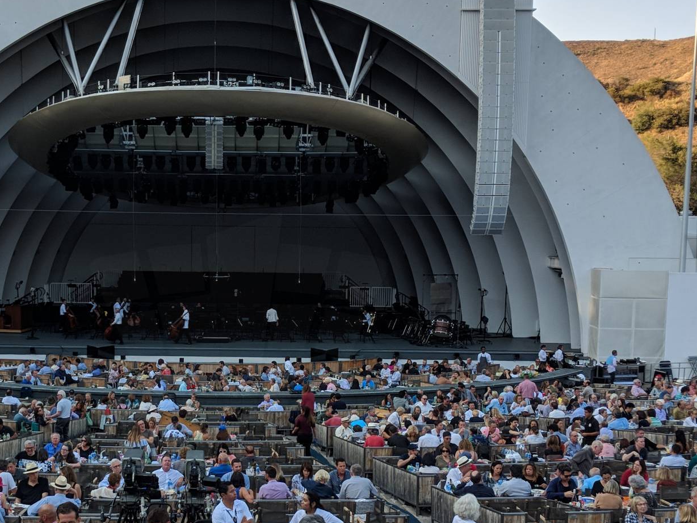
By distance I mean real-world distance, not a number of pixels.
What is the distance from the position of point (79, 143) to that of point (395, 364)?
13.0 metres

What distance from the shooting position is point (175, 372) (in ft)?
75.2

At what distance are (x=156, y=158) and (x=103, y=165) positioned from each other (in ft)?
5.43

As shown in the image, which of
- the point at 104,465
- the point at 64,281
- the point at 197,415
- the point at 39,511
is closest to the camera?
the point at 39,511

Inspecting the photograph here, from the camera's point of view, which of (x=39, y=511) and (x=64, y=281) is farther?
(x=64, y=281)

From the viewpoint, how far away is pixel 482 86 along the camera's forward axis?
2646cm

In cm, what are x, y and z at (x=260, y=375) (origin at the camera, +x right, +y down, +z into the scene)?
(-207, 267, 2348)

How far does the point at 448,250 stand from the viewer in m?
35.9

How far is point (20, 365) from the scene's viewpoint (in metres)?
23.3

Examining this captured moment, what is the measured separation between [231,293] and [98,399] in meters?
23.5

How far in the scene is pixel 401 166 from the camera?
31.3 meters

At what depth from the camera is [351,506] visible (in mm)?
9832

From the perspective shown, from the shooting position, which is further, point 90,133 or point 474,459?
point 90,133

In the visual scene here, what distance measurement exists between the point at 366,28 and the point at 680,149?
4249cm

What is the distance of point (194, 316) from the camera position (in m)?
37.3

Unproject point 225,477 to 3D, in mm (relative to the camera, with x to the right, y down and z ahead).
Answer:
(-1369, 2413, 11097)

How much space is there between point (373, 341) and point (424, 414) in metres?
13.9

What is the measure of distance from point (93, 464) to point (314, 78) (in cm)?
2308

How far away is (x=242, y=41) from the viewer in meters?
31.4

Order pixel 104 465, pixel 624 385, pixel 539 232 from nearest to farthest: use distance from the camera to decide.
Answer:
1. pixel 104 465
2. pixel 624 385
3. pixel 539 232

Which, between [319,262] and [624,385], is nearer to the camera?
[624,385]

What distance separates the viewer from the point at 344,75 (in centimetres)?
2954

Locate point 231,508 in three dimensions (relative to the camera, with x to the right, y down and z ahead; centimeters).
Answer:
(-108, 228, 916)
